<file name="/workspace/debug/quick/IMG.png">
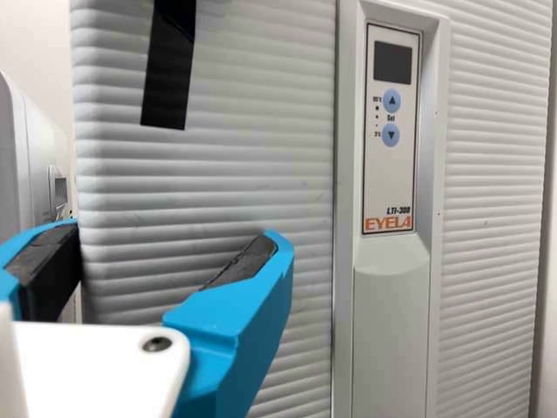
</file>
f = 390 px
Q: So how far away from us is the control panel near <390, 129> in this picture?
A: About 7.3 inches from the camera.
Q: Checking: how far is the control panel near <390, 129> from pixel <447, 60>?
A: I get 1.8 inches.
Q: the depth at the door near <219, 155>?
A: It's about 5.9 inches away.
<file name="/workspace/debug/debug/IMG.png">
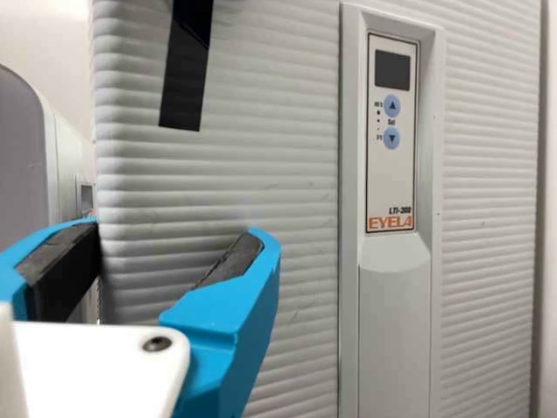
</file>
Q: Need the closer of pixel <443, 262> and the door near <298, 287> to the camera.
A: Closer: the door near <298, 287>
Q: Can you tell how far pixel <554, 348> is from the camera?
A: That's 9.7 inches.
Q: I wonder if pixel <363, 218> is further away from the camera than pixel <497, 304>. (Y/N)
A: N.
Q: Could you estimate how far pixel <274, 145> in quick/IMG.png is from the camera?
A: 6.3 inches, roughly.
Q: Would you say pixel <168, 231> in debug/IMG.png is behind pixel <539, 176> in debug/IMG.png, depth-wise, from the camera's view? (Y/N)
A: N.
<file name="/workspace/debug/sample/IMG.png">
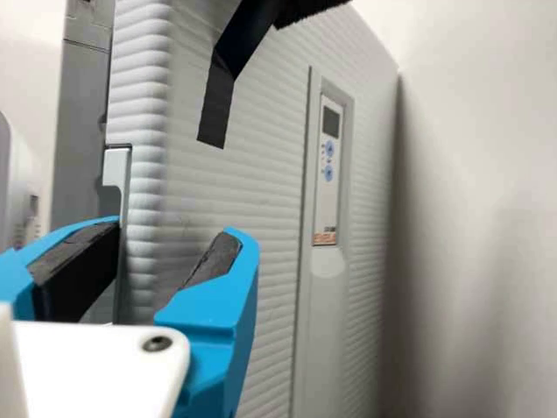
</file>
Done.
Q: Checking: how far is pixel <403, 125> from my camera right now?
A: Maybe 14.0 inches.
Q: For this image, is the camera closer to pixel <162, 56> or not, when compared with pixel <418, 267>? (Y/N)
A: Y.
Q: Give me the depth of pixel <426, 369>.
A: 13.2 inches, roughly.
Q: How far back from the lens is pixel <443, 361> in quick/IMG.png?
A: 8.4 inches.
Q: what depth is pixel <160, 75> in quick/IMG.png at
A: Estimated at 5.4 inches.
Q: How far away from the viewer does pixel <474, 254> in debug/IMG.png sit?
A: Looks like 8.7 inches.
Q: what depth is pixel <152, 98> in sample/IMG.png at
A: Around 4.9 inches.
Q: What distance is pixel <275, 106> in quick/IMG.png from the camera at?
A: Its depth is about 6.2 inches.
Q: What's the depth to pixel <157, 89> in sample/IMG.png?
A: It's 4.9 inches away.
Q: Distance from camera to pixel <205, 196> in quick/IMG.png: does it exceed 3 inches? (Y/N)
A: Y.
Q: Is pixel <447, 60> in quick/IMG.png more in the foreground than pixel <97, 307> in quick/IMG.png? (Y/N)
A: N.
